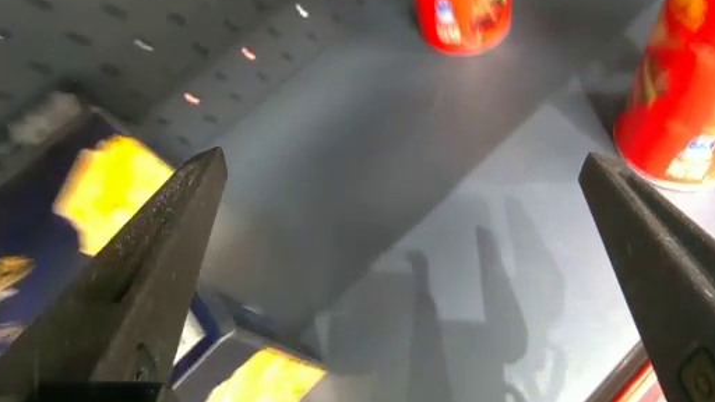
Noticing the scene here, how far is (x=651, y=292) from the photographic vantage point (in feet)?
0.303

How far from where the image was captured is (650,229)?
0.093 meters

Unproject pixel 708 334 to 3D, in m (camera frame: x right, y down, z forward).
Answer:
(0.060, 0.023, 0.077)

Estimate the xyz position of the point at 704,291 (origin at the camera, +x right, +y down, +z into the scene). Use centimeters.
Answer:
(6.1, 1.6, 7.8)

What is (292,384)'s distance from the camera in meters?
0.217

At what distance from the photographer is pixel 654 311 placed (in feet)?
0.302

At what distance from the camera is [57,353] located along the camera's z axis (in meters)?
0.069

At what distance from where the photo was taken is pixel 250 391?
193 millimetres

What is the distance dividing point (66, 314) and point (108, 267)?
0.45 inches

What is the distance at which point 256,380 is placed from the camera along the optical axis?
19.0cm

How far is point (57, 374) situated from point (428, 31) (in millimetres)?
283

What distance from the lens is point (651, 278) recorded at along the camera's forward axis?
0.092m

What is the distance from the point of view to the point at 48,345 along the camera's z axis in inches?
2.76

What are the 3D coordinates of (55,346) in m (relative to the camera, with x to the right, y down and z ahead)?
(-0.046, 0.022, 0.070)
